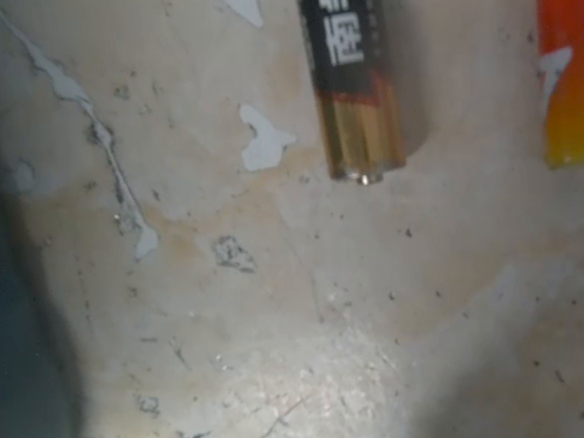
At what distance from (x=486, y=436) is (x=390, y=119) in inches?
2.50

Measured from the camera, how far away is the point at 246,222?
0.343 feet

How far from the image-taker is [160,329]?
0.381 ft

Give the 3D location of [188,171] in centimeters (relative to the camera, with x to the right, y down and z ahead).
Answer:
(-2.0, -0.8, 10.7)

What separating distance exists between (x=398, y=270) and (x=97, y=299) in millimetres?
70

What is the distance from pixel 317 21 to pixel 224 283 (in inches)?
2.09

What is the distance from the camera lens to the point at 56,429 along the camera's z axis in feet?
0.391

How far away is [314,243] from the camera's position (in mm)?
100

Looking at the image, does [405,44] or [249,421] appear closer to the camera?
[405,44]

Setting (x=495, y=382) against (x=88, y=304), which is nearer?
(x=495, y=382)

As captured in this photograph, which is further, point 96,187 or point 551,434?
point 96,187

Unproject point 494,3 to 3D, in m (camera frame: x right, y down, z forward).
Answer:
(0.035, -0.034, 0.082)

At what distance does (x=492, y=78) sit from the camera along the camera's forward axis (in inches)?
3.30

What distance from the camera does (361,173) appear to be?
0.082 m

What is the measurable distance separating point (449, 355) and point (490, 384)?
1.0cm

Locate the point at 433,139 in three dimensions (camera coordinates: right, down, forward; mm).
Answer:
(26, -13, 89)

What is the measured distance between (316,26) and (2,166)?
80mm

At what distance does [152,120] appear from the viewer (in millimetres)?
109

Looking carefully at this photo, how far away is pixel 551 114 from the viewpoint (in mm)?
74

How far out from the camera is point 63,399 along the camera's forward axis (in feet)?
0.408

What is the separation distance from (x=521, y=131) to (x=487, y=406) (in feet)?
0.169
